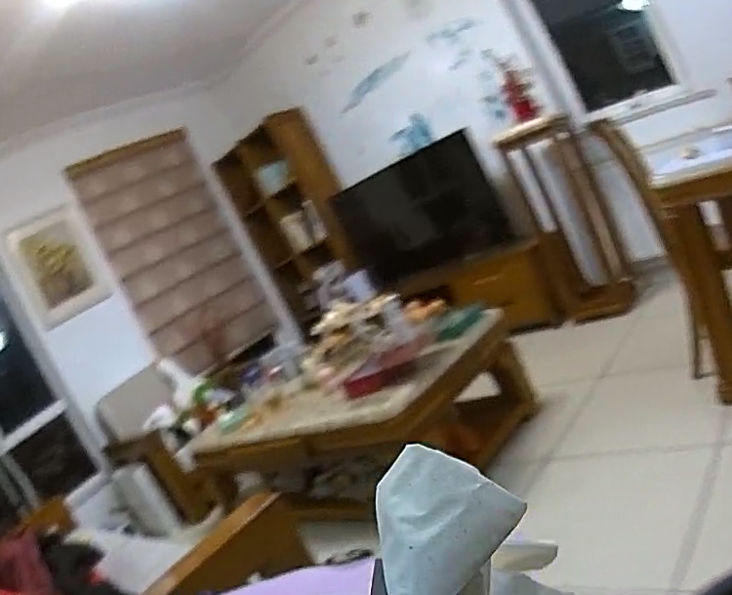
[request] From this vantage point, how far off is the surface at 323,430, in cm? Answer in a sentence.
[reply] In this image, the depth of the surface at 323,430 is roughly 216.6 cm.
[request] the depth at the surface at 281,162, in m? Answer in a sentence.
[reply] Along the camera's viewing axis, the surface at 281,162 is 4.806 m out.
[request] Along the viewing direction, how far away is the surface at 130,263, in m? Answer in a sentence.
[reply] Along the camera's viewing axis, the surface at 130,263 is 4.402 m out.
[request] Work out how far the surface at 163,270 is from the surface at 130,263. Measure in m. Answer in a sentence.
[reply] The distance of the surface at 163,270 from the surface at 130,263 is about 0.285 m.
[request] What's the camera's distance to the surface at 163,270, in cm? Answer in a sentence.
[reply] The depth of the surface at 163,270 is 458.3 cm.
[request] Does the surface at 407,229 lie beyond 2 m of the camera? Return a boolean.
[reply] true
